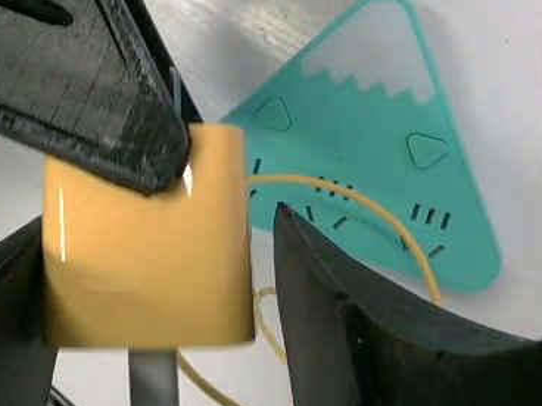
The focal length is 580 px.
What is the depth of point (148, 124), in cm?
10.7
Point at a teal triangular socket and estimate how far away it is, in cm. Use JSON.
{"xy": [373, 146], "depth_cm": 24.8}
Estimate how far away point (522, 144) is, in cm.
27.0
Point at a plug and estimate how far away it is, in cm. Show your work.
Pixel: (145, 256)
Opposite edges: (43, 242), (249, 233)
Size in the image = √((249 − 43)² + (242 − 233)²) = 206 px
Real size ≈ 4.0 cm
Distance = focal length × real size ÷ size in the image = 580 × 4.0 ÷ 206 = 11.3 cm
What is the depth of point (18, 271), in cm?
10.4
